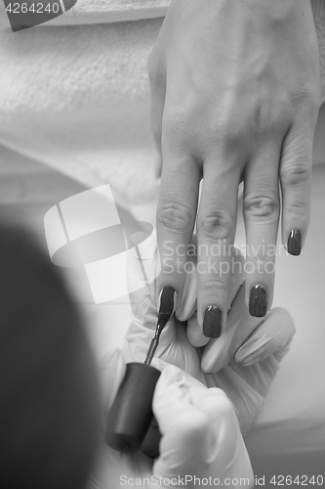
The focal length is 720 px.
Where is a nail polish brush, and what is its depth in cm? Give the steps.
Pixel: (137, 391)
Edges: (119, 450), (172, 288)
Size in pixels = √((172 − 119)² + (450 − 288)²) = 170 px
Actual size ≈ 7.0 cm
Depth = focal length × actual size ÷ size in pixels = 720 × 7.0 ÷ 170 = 29.6 cm
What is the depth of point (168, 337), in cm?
34.7
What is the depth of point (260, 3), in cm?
35.2
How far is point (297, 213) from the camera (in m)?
0.34
